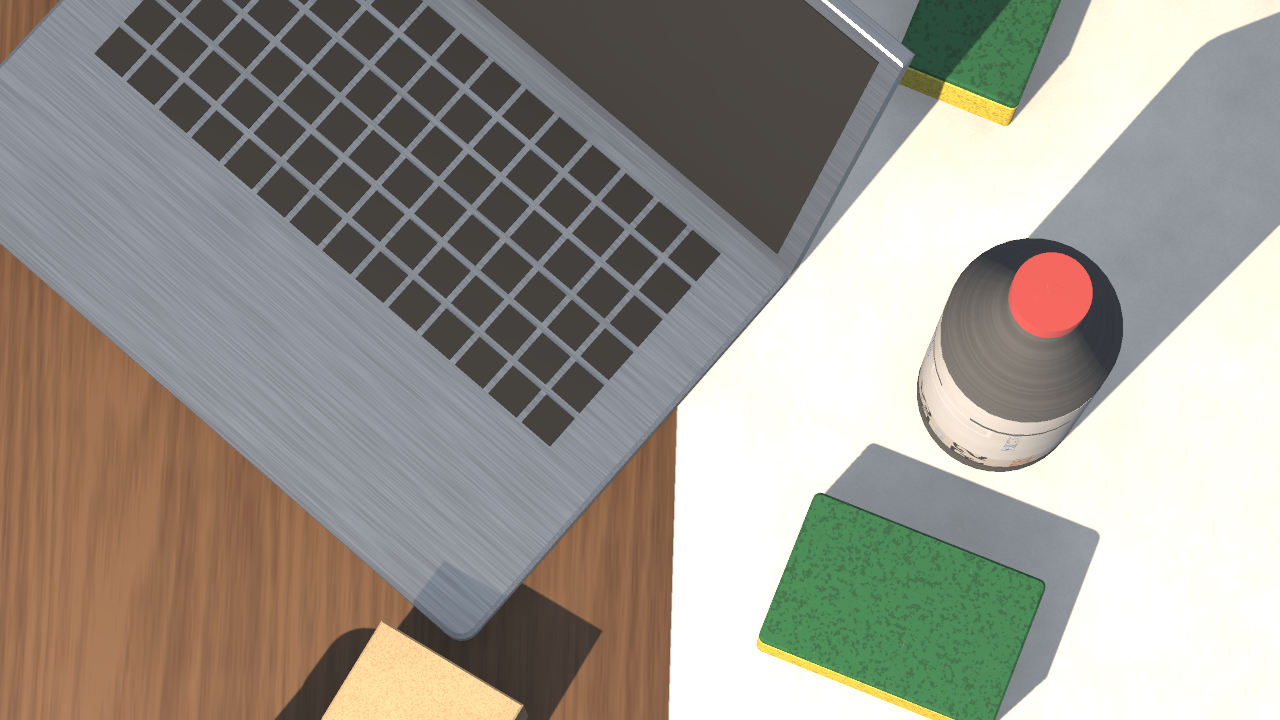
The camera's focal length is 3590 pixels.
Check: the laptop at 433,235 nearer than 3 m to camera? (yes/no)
yes

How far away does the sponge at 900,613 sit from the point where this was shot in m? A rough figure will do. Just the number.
1.5

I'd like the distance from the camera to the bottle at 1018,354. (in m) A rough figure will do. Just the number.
1.4

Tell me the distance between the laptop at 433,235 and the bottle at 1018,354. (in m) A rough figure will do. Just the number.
0.3

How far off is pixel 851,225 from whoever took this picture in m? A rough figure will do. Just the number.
1.6

